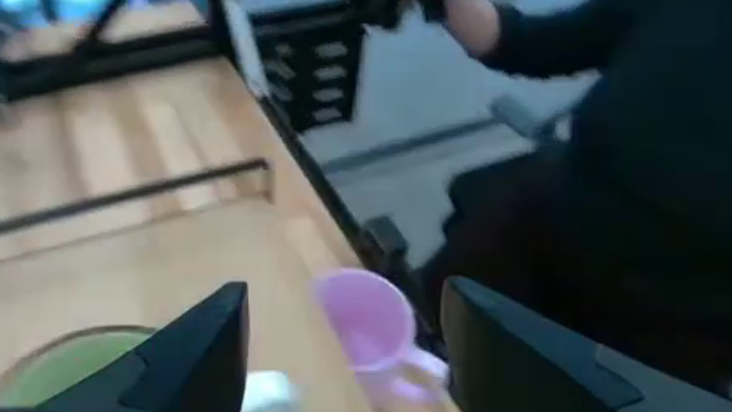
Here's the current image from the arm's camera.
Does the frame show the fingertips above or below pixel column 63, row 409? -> above
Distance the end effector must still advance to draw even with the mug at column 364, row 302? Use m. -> 0.291
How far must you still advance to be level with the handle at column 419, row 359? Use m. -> 0.233
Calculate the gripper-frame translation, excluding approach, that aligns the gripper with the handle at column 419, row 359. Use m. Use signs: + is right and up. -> (0.079, -0.179)
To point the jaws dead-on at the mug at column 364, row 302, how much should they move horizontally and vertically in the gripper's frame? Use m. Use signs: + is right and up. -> (0.046, -0.166)
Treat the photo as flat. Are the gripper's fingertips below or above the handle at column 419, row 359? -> above
